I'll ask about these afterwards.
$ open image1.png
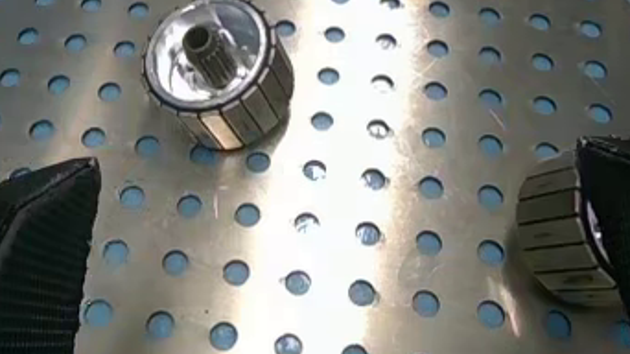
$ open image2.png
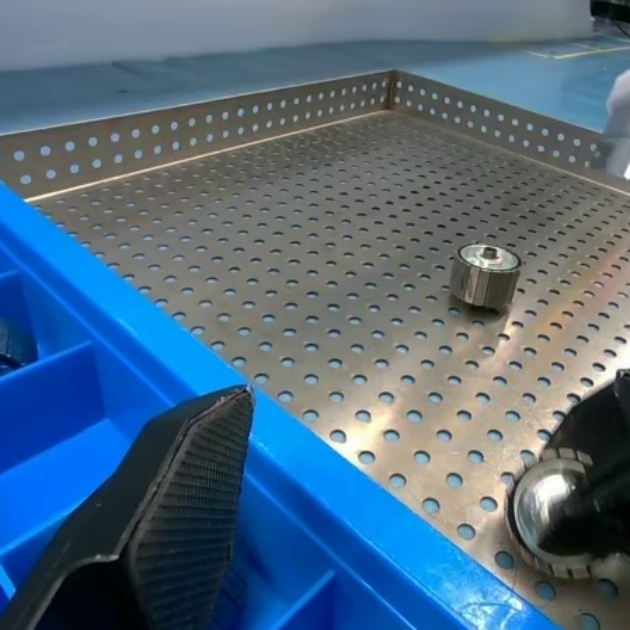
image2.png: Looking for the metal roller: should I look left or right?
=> right
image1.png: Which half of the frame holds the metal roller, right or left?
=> left
